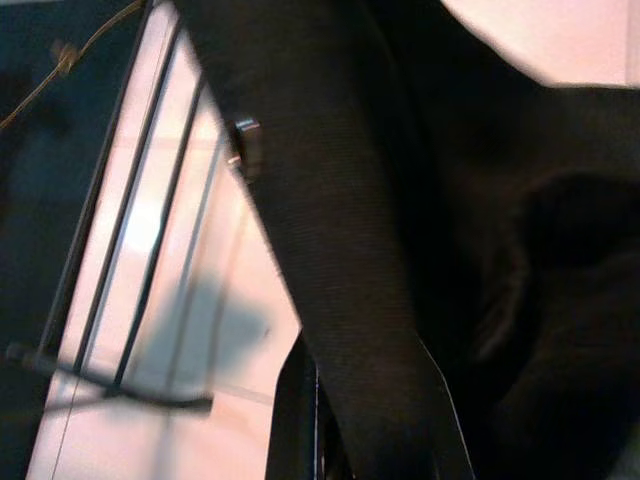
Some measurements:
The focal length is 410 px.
What's the distance from my viewpoint to the point at column 275, row 112? (Unit: centimetres) Use a full sentence. The depth of the point at column 275, row 112 is 7 centimetres.
Find the distance between the point at column 124, row 404 and the camera. (Unit: centimetres) Use a full sentence. The point at column 124, row 404 has a depth from the camera of 87 centimetres.
How far does the point at column 124, row 404 sit from the point at column 275, row 112? (Unit: centimetres) Use a full sentence. From the point at column 275, row 112 to the point at column 124, row 404 it is 99 centimetres.
Out of the point at column 249, row 86 and the point at column 177, row 370, which one is the farther away? Use a full sentence. Between the point at column 249, row 86 and the point at column 177, row 370, the one lying at greater depth is the point at column 177, row 370.
